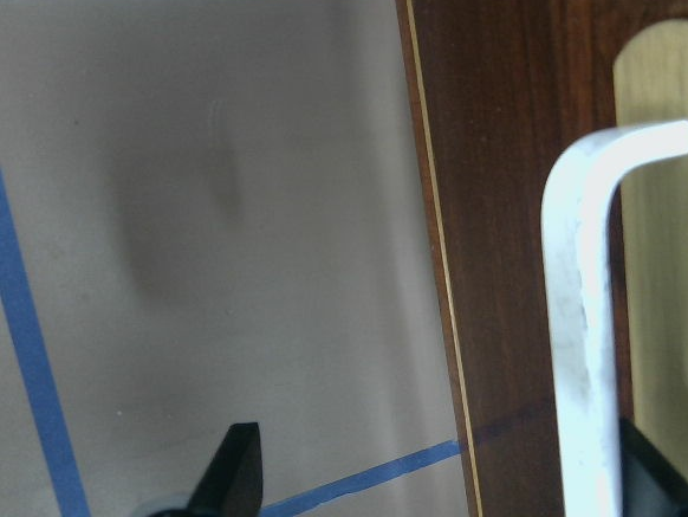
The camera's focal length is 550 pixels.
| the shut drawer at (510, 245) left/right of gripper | Right |
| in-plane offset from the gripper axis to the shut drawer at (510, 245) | Right by 34 millimeters / up by 49 millimeters |
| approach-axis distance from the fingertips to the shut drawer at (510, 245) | 47 millimeters |
